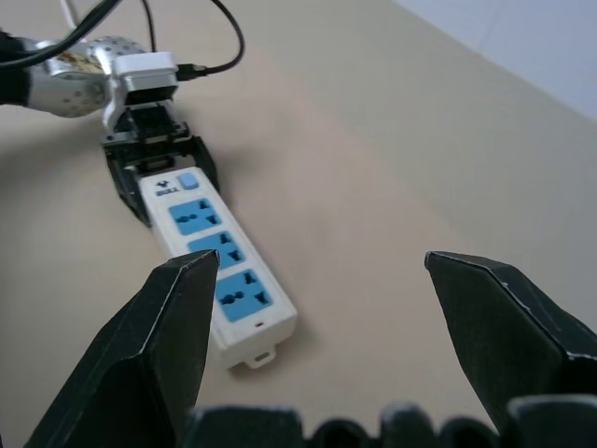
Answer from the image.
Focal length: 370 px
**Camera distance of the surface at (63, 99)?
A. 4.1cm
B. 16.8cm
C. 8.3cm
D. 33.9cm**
D

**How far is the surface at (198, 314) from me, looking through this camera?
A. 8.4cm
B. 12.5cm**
A

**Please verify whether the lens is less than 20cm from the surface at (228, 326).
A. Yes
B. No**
B

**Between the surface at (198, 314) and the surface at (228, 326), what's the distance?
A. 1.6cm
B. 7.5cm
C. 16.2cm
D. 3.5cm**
C

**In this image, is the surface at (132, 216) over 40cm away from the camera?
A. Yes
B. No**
B

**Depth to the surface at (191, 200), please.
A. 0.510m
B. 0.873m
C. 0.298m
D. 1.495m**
C

